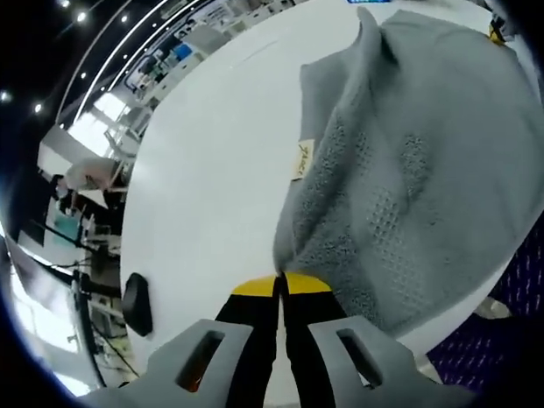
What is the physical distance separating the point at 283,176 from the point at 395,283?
4.75 inches

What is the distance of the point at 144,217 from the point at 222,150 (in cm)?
21.6

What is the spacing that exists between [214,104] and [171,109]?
35.4 cm

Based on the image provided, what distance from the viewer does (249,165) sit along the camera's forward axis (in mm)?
187

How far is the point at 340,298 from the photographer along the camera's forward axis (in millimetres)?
102

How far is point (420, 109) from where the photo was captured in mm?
102

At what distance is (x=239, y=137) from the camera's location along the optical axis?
21.6cm

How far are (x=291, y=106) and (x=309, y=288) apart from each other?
186 millimetres

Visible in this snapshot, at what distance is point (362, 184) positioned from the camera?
116 millimetres

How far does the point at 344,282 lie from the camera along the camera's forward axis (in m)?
0.104

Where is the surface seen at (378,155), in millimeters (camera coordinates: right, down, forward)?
(77, -34, 114)

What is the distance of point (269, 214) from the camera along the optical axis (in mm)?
152

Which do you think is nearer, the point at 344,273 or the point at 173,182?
the point at 344,273

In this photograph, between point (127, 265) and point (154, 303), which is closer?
point (154, 303)

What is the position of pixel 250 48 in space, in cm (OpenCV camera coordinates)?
(-6.4, -44.3, 39.1)

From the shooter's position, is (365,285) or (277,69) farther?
(277,69)

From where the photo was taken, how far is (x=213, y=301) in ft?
0.488
